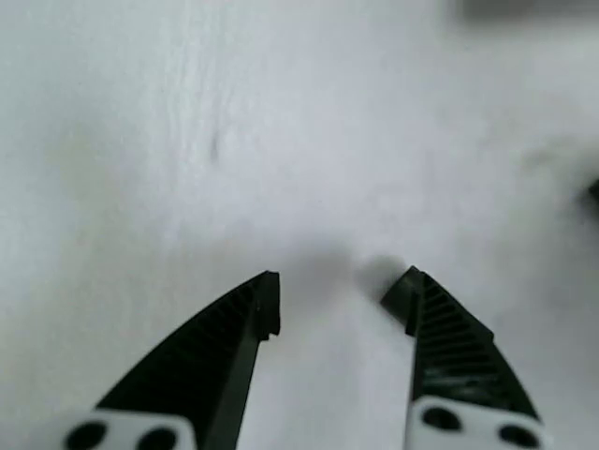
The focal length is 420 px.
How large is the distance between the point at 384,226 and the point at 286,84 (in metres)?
0.071

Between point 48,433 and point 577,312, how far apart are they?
0.513ft

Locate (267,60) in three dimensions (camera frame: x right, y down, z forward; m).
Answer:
(-0.014, -0.070, 0.179)

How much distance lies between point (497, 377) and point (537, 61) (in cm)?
13.2

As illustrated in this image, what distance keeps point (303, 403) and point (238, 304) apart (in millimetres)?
58

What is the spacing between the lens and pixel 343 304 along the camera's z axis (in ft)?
0.513

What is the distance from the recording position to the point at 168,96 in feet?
0.597

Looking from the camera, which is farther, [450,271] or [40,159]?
[40,159]

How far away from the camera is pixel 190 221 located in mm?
170

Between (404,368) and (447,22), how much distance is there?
0.136 m

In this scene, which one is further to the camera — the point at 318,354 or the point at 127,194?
the point at 127,194

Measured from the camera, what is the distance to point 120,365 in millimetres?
163

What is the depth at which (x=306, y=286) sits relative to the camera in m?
0.159

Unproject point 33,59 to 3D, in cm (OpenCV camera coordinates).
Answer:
(-12.3, -7.6, 19.5)

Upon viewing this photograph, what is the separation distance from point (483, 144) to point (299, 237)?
78 millimetres

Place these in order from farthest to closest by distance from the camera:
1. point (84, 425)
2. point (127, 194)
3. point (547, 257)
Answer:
point (127, 194)
point (547, 257)
point (84, 425)

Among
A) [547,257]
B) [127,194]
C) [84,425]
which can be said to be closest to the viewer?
[84,425]

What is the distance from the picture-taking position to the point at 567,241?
0.150 metres

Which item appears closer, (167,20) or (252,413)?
(252,413)

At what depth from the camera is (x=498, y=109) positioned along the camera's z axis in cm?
16.2

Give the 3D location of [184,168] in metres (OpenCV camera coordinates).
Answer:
(-0.047, -0.024, 0.175)

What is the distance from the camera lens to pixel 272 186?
168 millimetres

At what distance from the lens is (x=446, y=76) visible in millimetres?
167
